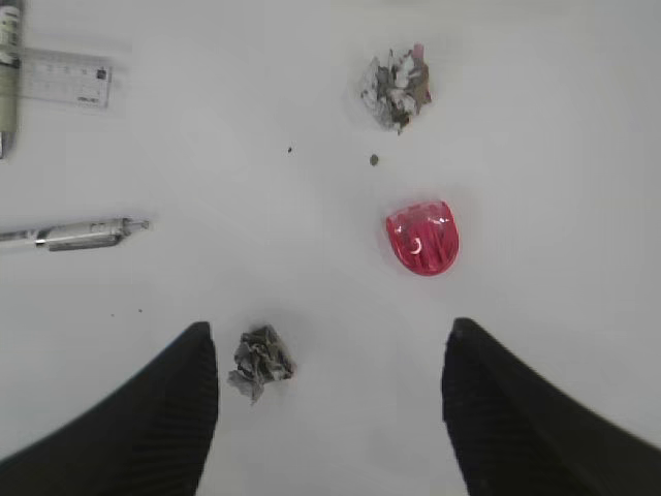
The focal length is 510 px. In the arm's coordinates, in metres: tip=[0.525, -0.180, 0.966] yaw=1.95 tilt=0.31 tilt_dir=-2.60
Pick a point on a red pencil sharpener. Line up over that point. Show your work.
Red pencil sharpener: at (423, 233)
Going straight down, the gripper lands at: (338, 233)
Gap right in the picture ≈ 0.049 m
Gap up in the picture ≈ 0.003 m
Picture right, in the arm's axes = (cos(yaw), sin(yaw)) = (cos(1.95), sin(1.95)) = (-0.370, 0.929)
Picture up, in the arm's axes = (-sin(yaw), cos(yaw)) = (-0.929, -0.370)
Move = gap right × picture right + gap up × picture up = 0.049 × (-0.370, 0.929) + 0.003 × (-0.929, -0.370) = (-0.021, 0.044) m
Target = tip + move = (0.525, -0.180) + (-0.021, 0.044) = (0.504, -0.136) m
Distance to move = √((-0.021)² + 0.044²) = 0.049 m
Lined up already (within 0.02 m)? 0.049 ≥ 0.02, so no
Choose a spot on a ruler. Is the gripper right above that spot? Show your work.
Ruler: at (54, 76)
Going straight down, the gripper lands at: (338, 233)
Gap right in the picture ≈ -0.166 m
Gap up in the picture ≈ 0.092 m
Picture right, in the arm's axes = (cos(yaw), sin(yaw)) = (cos(1.95), sin(1.95)) = (-0.370, 0.929)
Picture up, in the arm's axes = (-sin(yaw), cos(yaw)) = (-0.929, -0.370)
Move = gap right × picture right + gap up × picture up = -0.166 × (-0.370, 0.929) + 0.092 × (-0.929, -0.370) = (-0.024, -0.188) m
Target = tip + move = (0.525, -0.180) + (-0.024, -0.188) = (0.501, -0.368) m
Distance to move = √((-0.024)² + (-0.188)²) = 0.190 m
Lined up (within 0.02 m)? 0.190 ≥ 0.02, so no
